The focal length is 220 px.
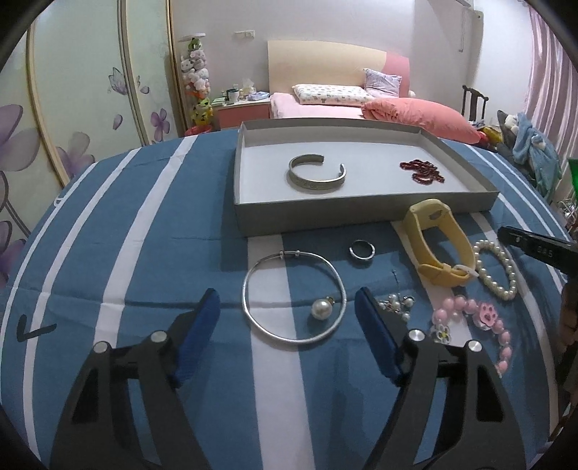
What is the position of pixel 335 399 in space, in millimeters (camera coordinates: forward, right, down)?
(99, 27, 93)

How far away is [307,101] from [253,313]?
1781 millimetres

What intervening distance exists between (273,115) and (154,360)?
5.822 feet

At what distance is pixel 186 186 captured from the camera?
24.3cm

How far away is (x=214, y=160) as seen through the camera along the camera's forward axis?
28.4 centimetres

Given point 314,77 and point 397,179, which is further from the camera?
point 314,77

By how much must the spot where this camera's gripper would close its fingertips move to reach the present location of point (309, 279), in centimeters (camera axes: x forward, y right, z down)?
(2.6, 1.5, -0.4)

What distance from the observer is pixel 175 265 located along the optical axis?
0.534ft

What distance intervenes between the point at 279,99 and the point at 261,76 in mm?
388

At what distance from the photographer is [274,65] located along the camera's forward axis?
5.228ft

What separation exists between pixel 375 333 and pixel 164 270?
0.518 feet

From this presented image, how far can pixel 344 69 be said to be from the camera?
1.651 meters

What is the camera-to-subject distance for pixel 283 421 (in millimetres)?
91

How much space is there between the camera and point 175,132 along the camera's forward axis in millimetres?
1694

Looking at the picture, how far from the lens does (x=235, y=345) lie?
123 millimetres

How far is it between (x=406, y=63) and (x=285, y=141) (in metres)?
2.447

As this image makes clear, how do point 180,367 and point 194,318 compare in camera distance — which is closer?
point 180,367

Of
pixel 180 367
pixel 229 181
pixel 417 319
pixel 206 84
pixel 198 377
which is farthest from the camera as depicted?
pixel 206 84

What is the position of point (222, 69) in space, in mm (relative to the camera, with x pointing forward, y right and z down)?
(1588, -619, -1568)

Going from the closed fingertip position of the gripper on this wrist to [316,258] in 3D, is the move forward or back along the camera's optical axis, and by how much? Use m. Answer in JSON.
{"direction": "forward", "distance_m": 0.038}

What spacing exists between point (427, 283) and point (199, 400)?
182mm

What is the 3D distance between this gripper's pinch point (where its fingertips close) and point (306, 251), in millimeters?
51

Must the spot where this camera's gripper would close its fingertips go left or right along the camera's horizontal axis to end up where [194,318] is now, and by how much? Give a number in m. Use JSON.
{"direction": "left", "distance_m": 0.039}

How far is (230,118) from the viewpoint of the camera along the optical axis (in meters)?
1.681

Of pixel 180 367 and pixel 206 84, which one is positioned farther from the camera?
pixel 206 84

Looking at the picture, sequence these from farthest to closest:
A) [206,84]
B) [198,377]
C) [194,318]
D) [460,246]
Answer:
[206,84] → [460,246] → [198,377] → [194,318]

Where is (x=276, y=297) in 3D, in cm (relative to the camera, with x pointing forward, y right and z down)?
(14.6, -0.8, 4.1)
